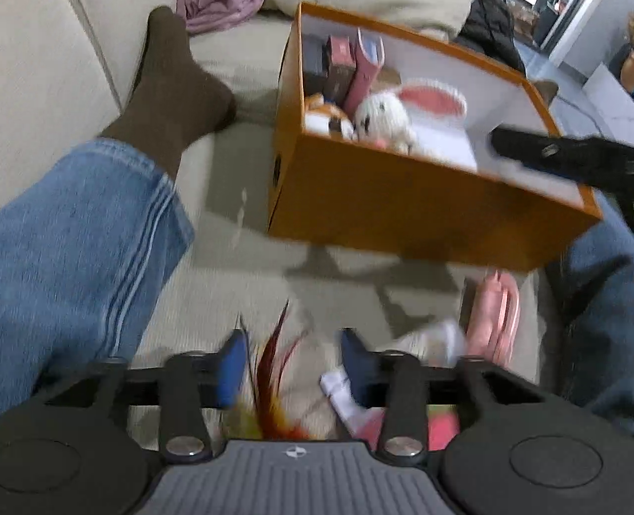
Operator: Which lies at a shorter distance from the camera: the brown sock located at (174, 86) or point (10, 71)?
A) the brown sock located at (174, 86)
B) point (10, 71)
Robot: B
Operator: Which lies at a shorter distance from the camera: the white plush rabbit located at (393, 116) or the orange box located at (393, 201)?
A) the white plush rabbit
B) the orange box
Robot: B
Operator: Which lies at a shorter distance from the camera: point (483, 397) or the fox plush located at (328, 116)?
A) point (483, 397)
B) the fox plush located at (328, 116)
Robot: A
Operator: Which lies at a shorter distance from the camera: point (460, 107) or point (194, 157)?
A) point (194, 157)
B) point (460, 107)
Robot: B
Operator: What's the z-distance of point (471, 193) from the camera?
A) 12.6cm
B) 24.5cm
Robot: B
